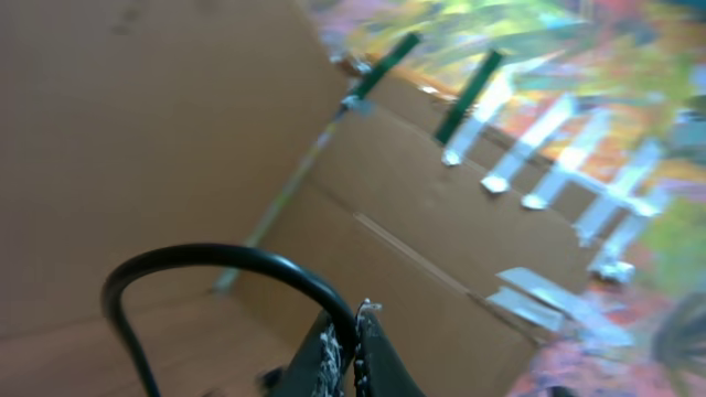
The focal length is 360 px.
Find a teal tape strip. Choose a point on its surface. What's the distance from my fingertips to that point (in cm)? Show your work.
Where the fingertips would meet: at (350, 325), depth ≈ 9.5 cm
Teal tape strip: at (493, 58), depth ≈ 102.7 cm
Forward = object depth - fingertip depth = 102.7 - 9.5 = 93.2 cm
Right of the fingertips ≈ 40.3 cm
Down from the fingertips ≈ -43.7 cm
Total distance = √(forward² + right² + down²) = √(93.2² + 40.3² + (-43.7)²) = 110.5 cm
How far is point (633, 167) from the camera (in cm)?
89.9
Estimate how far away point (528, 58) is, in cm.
100.2
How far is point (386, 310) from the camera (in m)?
1.015
